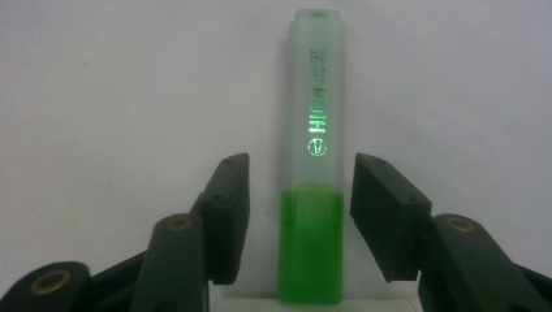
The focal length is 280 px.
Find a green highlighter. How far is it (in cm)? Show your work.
Location: (311, 215)
Opposite edges: (286, 156), (341, 157)
Apparent size = √((341 - 286)² + (157 - 156)²) = 55 px
Real size ≈ 2.2 cm
Distance = focal length · real size / apparent size = 280 · 2.2 / 55 = 11.2 cm
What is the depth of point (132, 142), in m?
0.128
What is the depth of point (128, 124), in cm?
13.0
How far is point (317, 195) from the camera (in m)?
0.107
